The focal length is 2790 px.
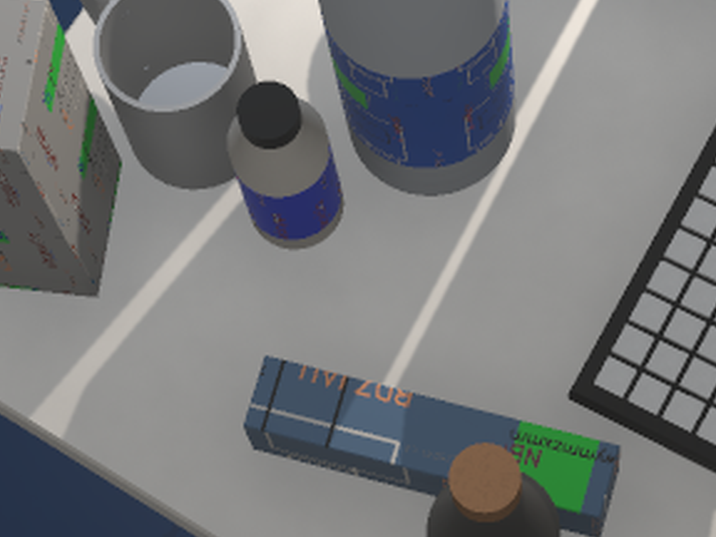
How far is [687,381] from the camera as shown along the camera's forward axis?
1381 millimetres

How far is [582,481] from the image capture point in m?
1.341

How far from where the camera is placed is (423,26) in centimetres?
124.2

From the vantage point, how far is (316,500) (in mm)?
1394

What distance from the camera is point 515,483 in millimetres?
1151

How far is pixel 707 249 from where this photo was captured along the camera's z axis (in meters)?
1.405

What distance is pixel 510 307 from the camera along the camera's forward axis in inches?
55.87

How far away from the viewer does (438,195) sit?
1.441 meters

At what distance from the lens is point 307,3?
1.484m
